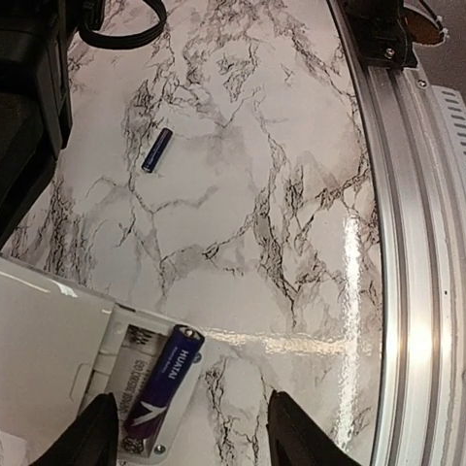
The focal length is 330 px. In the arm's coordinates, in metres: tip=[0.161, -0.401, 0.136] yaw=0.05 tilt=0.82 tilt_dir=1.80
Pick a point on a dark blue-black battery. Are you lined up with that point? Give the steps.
Dark blue-black battery: pixel (183, 345)
Going straight down, the gripper lands at: (195, 407)
Offset right in the image ≈ 0.000 m
Offset up in the image ≈ 0.021 m
Image right, in the arm's axes = (cos(yaw), sin(yaw)) = (cos(0.05), sin(0.05)) = (0.999, 0.050)
Image up, in the arm's axes = (-sin(yaw), cos(yaw)) = (-0.050, 0.999)
Move = offset right · image right + offset up · image up = 0.000 · (0.999, 0.050) + 0.021 · (-0.050, 0.999) = (-0.001, 0.021) m
New position = tip + move = (0.161, -0.401) + (-0.001, 0.021) = (0.160, -0.380) m
Length of the move = √((-0.001)² + 0.021²) = 0.021 m
Lined up (within 0.02 m)? 0.021 ≥ 0.02, so no
